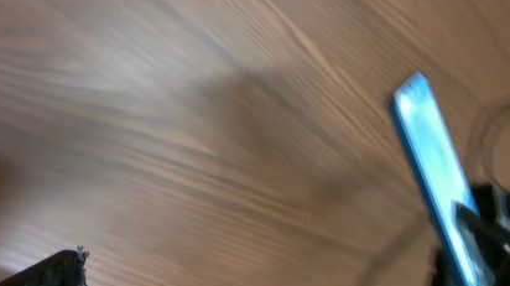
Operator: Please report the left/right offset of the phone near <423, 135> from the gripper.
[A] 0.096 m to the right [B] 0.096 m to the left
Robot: A
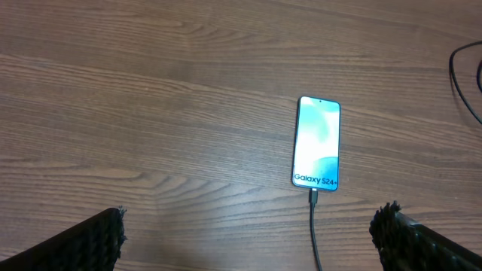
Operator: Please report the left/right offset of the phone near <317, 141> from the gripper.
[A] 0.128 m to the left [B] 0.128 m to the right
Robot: B
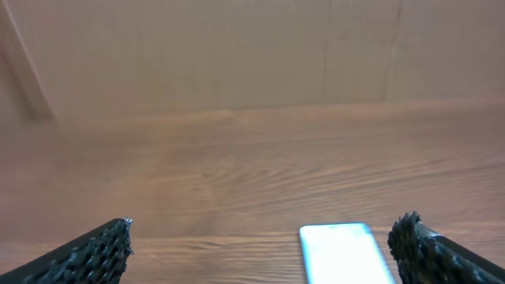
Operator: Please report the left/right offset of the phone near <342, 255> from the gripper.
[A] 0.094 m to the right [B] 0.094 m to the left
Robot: A
